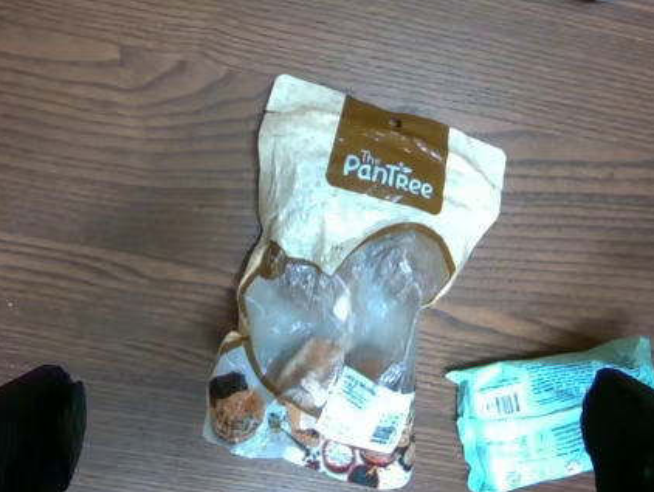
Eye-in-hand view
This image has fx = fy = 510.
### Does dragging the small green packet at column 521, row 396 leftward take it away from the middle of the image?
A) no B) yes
A

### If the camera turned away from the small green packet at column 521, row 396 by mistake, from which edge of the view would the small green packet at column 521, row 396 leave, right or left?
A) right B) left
A

